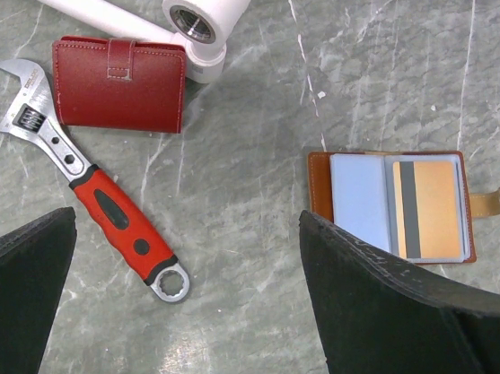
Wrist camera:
**Whats the length of the dark red wallet near [119, 75]
A) 102 mm
B) 32 mm
C) 58 mm
D) 18 mm**
A

**How wide do my fingers need to spread to hold the dark red wallet near [119, 75]?
A) 133 mm
B) 72 mm**
B

**how far the red-handled wrench near [30, 122] from the brown leather near [318, 160]
A) 249 mm
B) 134 mm
C) 860 mm
D) 463 mm**
A

**I'd like the distance from the camera to the dark red wallet near [119, 75].
A) 187 mm
B) 70 mm
C) 115 mm
D) 305 mm**
D

